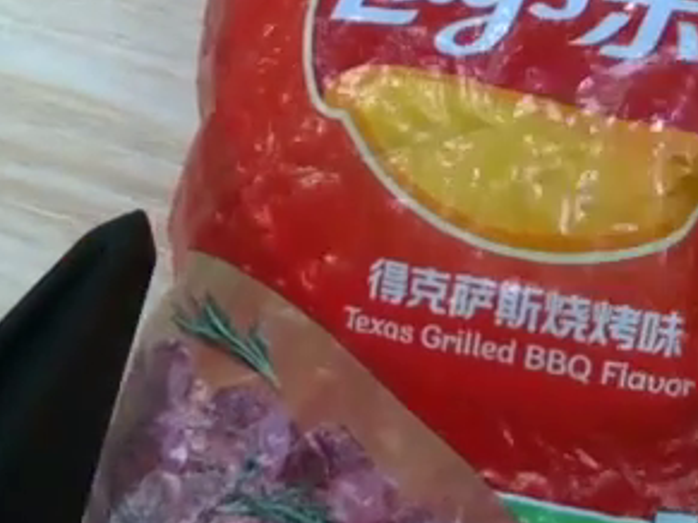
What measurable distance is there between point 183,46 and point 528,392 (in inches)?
4.22

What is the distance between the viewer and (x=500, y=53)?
0.112 metres

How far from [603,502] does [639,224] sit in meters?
0.039

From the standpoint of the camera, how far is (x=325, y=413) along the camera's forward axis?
11.5 cm

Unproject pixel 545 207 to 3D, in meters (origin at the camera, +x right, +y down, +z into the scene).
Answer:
(0.028, -0.007, 0.108)

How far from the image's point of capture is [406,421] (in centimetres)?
11.2

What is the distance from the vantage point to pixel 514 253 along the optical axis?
4.27 inches

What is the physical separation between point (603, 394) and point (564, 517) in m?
0.018

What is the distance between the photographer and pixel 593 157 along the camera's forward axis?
10.9 centimetres

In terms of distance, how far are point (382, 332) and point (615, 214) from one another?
1.44 inches

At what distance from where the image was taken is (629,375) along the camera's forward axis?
0.105m

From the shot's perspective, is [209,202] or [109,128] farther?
[109,128]

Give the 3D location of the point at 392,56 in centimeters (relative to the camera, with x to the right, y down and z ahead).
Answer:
(0.7, -3.0, 11.5)

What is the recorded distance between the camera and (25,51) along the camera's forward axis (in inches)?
6.88

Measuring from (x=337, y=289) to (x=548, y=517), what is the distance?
4.3cm

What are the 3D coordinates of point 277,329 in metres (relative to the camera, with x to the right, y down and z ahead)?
(-0.010, 0.010, 0.117)

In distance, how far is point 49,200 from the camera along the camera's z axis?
0.572ft

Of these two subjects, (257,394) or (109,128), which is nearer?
(257,394)

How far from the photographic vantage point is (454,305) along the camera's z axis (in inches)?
4.28
